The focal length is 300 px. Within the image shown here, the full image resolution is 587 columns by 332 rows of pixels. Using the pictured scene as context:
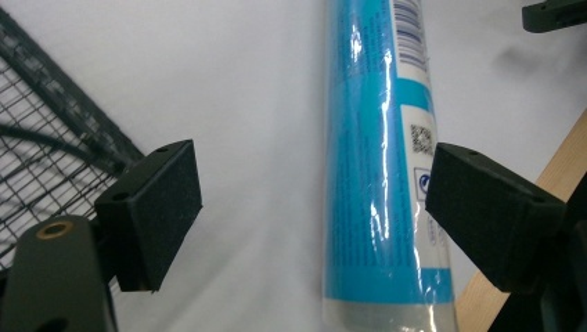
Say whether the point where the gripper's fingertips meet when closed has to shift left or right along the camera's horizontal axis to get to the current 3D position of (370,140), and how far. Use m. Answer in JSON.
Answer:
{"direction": "right", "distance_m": 0.032}

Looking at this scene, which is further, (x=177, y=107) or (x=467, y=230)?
(x=177, y=107)

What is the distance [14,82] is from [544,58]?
0.38 metres

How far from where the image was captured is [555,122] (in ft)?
0.71

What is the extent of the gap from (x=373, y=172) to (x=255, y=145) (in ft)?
0.28

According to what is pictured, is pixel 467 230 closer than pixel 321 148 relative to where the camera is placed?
Yes

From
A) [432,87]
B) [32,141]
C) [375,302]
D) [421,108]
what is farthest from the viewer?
[432,87]

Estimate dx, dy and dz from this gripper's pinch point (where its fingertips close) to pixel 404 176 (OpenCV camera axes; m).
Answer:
(0.045, 0.009, 0.028)

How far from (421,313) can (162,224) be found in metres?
0.10

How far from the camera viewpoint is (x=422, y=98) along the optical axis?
0.502 feet

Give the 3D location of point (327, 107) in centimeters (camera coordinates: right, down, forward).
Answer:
(2.0, -3.5, 17.6)

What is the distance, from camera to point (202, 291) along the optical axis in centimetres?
16.8

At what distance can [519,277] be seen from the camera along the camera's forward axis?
7.0cm

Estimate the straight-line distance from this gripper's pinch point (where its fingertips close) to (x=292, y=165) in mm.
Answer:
86

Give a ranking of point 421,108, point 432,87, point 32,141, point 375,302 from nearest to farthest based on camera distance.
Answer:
point 375,302 < point 421,108 < point 32,141 < point 432,87

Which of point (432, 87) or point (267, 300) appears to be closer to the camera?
point (267, 300)

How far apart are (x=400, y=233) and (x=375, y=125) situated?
0.05 meters

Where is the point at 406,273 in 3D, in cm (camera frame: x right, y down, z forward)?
(4.6, 4.3, 12.1)

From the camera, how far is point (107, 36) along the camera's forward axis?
216 millimetres

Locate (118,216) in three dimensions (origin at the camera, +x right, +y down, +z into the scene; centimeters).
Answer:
(-3.9, 1.1, 6.7)

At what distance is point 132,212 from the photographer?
0.07 metres

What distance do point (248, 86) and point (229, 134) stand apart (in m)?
0.04

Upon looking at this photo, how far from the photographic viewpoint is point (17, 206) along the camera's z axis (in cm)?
17.1

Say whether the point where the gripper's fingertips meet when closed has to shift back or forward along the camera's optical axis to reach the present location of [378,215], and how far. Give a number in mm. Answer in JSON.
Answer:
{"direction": "forward", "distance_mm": 24}

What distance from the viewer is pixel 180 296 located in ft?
0.55

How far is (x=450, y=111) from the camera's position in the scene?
211mm

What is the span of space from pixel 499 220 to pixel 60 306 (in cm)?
9.2
